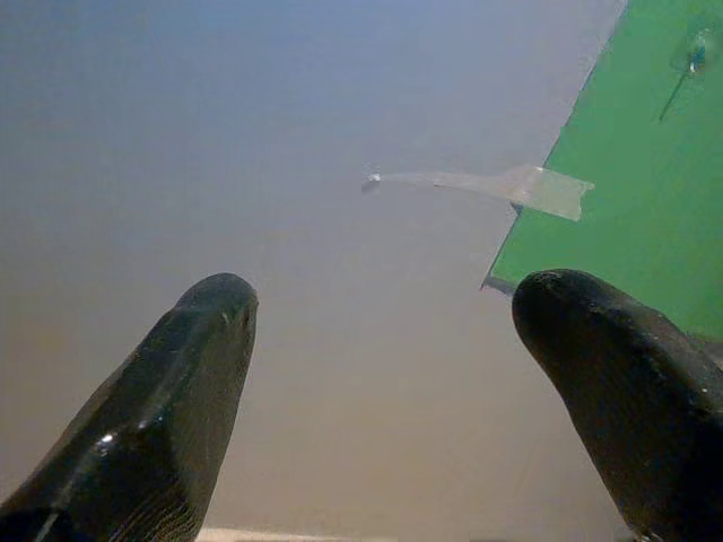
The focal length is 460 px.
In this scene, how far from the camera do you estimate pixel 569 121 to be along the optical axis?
456 mm

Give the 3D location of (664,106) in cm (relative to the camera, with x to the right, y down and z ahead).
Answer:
(30.6, -16.1, 46.1)

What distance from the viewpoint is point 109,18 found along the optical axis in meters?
0.37

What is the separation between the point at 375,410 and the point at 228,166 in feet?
1.19

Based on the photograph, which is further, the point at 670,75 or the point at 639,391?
the point at 670,75

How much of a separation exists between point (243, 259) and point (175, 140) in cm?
13.3

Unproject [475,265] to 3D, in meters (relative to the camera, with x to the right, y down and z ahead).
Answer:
(0.128, 0.000, 0.518)

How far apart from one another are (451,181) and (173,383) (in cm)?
43.7

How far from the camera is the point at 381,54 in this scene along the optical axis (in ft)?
1.35

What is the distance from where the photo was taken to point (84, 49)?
1.242 ft

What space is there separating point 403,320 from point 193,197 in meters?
0.27

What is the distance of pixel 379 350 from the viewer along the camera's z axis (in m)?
0.56

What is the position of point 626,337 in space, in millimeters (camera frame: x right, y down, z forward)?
(40, 11, 69)

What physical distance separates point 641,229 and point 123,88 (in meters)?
0.55

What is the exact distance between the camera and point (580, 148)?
470mm

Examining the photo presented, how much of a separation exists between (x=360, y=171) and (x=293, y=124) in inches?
3.10

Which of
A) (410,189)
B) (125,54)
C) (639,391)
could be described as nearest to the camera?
(639,391)

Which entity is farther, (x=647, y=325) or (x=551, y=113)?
(x=551, y=113)

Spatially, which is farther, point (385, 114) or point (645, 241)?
point (645, 241)

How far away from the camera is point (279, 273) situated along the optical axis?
49.5 cm

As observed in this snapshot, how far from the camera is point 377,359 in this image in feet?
1.85

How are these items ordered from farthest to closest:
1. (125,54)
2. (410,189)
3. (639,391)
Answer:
(410,189) → (125,54) → (639,391)

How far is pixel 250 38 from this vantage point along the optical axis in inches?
15.41
